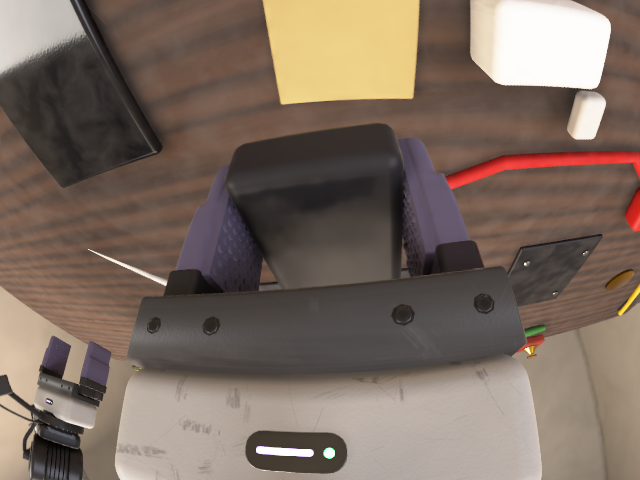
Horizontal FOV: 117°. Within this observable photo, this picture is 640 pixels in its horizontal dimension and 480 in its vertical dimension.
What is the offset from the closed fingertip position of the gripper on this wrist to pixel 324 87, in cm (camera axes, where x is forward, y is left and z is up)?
(16.1, -0.3, 13.0)

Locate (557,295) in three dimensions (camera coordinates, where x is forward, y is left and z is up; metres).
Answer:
(0.659, -0.629, -0.147)

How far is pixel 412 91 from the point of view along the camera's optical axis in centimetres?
28.9

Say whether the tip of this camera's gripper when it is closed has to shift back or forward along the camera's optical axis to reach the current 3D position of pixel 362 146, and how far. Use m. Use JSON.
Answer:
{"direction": "back", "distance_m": 0.036}

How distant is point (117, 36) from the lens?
9.02 inches

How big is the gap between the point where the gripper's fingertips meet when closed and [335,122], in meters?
0.227

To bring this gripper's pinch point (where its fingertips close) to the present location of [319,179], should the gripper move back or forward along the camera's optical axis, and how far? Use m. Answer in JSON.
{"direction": "back", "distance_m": 0.035}

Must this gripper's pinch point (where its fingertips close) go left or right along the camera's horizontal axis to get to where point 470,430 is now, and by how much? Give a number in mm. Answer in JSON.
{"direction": "right", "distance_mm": 25}

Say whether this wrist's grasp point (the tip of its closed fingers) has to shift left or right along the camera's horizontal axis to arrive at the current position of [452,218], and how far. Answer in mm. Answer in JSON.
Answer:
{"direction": "right", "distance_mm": 35}

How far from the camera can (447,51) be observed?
0.255 metres

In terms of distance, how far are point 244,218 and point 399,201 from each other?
5.4 cm

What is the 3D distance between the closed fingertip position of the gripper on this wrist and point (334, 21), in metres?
0.203

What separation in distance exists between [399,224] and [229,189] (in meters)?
0.062

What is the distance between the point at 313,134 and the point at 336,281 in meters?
0.068

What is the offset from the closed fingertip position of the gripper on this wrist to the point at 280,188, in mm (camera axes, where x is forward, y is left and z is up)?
(-32, 14, -7)

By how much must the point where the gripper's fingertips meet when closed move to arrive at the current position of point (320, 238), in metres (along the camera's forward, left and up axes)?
(-0.012, 0.001, -0.022)

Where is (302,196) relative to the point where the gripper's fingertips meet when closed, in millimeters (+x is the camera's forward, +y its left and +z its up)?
(-29, 7, -9)

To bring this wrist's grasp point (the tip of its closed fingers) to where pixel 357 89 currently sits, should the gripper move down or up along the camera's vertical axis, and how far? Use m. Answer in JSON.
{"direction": "up", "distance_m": 0.129}

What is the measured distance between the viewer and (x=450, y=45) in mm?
249

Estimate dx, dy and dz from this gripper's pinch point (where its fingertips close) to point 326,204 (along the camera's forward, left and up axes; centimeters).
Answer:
(-2.6, -0.1, -1.1)
